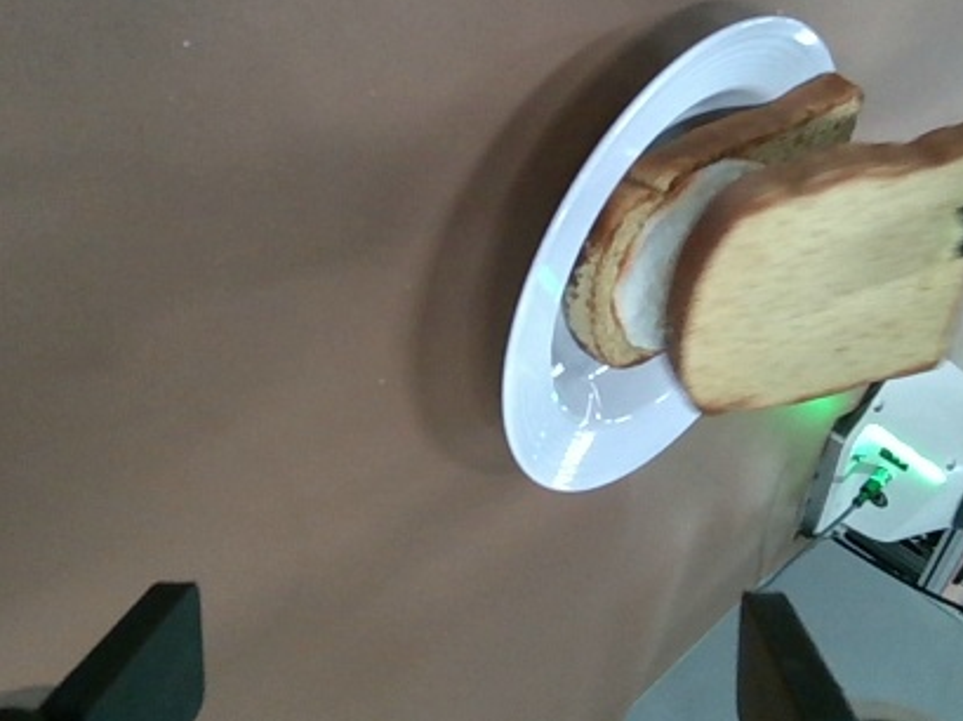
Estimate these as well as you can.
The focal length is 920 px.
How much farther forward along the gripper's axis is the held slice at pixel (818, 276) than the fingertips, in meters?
Around 0.187 meters to go.
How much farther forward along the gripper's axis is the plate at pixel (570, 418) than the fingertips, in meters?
Around 0.223 meters to go.
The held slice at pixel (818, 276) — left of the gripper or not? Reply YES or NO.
NO
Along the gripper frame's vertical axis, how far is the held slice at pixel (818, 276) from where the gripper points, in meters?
The up/down move of the end effector in its own frame that lines it up with the held slice at pixel (818, 276) is 0.053 meters up.
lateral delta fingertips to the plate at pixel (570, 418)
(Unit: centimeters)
2.7 centimeters to the right to line up with the plate at pixel (570, 418).
